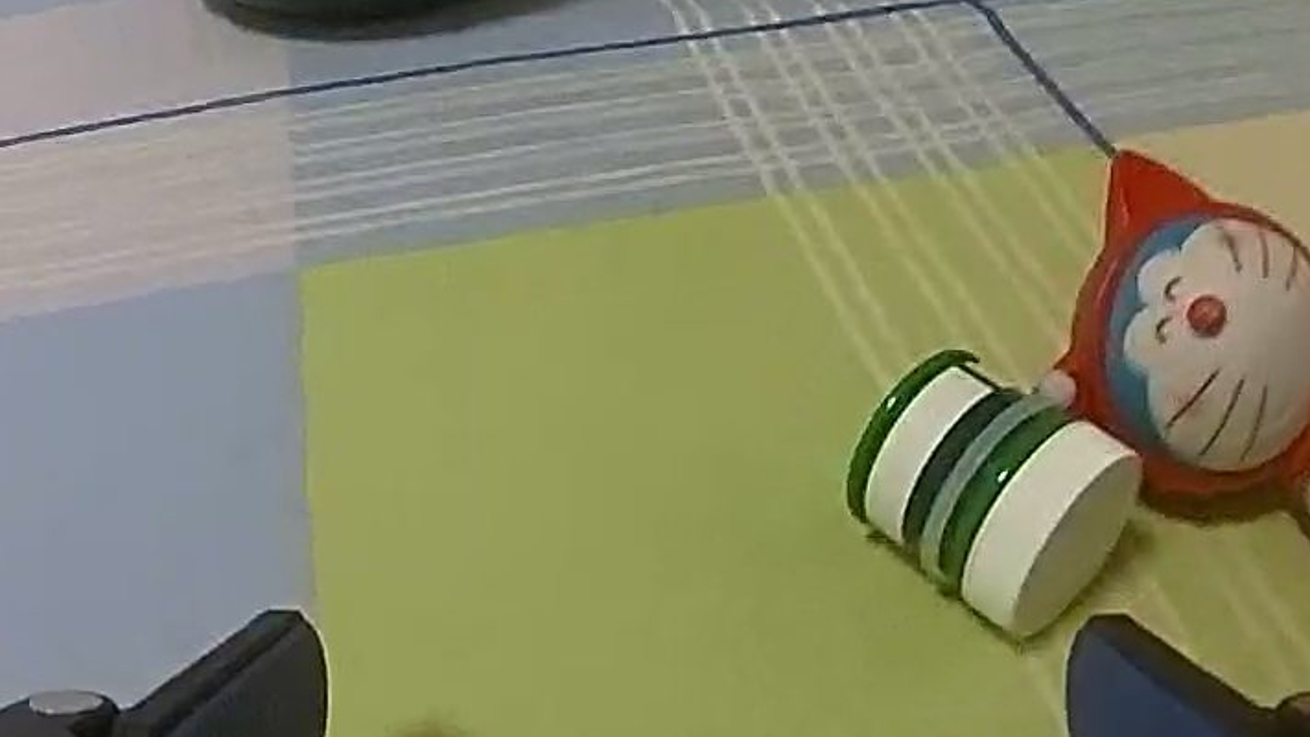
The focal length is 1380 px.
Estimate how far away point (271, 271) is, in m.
0.262
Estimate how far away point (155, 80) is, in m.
0.323
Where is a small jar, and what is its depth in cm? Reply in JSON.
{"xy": [994, 494], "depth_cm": 17.9}
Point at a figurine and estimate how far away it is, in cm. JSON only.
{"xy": [1253, 362], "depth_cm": 18.8}
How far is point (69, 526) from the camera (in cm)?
20.9
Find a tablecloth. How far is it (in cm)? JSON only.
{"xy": [0, 417], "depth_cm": 22.9}
